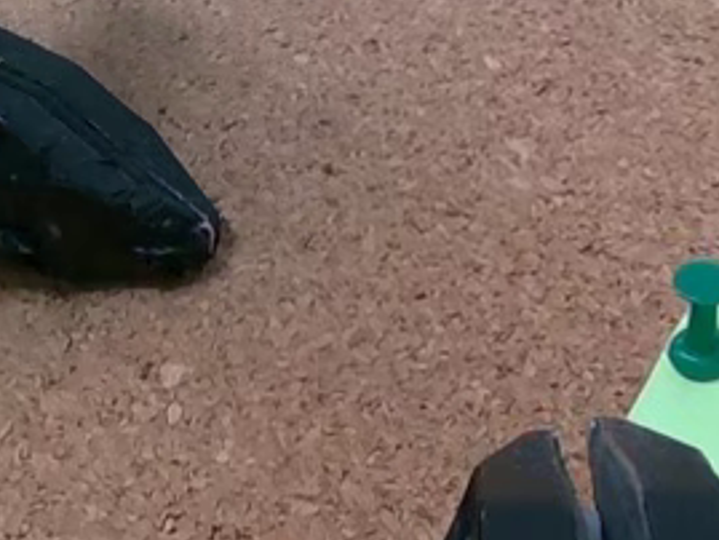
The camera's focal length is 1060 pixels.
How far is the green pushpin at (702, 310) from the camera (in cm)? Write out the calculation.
Physical size ≈ 1.4 cm
Opposite edges: (700, 381), (705, 260)
Size in the image = √((705 − 700)² + (381 − 260)²) = 121 px
Distance from the camera = focal length × physical size / size in the image = 1060 × 1.4 / 121 = 12.3 cm
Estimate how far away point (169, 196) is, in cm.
14.6
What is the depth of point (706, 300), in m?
0.114
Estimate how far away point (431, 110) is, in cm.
16.9
